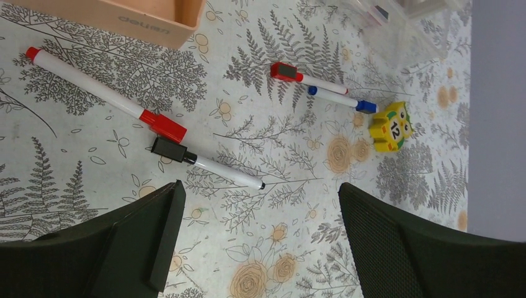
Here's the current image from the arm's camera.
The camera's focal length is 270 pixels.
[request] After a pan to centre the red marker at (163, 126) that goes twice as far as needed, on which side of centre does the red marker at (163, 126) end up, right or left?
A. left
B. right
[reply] B.
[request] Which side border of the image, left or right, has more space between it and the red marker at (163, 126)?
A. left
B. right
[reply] B.
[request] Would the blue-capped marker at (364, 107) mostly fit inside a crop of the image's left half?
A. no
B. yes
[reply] A.
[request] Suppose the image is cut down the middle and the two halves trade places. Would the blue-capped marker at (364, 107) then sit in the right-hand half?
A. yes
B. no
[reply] B.
